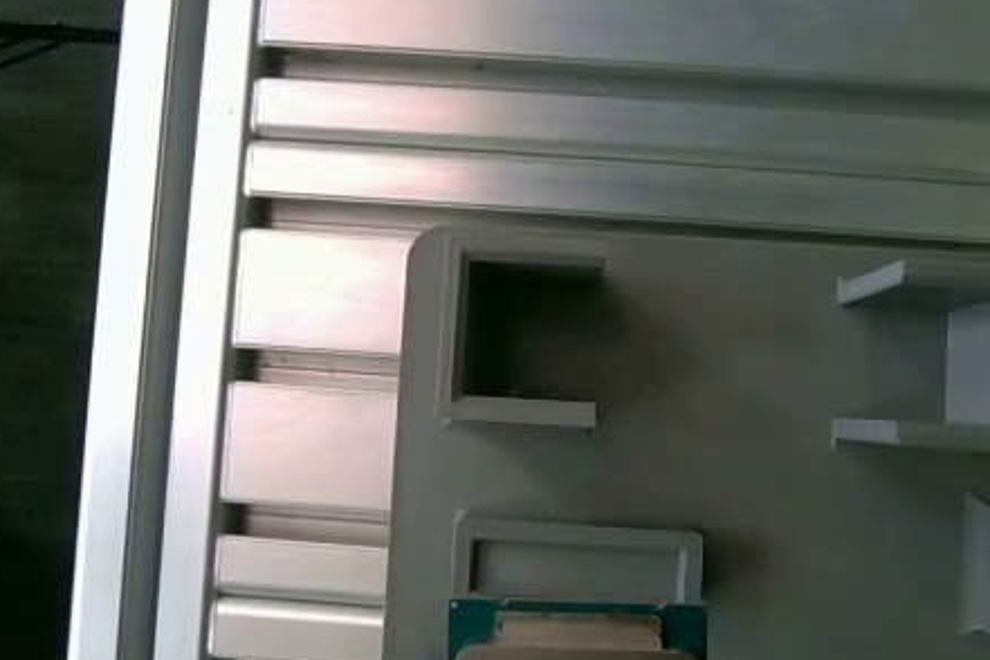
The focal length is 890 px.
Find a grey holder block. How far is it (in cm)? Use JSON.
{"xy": [968, 353], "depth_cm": 20.8}
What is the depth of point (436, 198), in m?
0.232
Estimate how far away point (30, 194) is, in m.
1.092
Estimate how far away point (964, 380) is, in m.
0.210
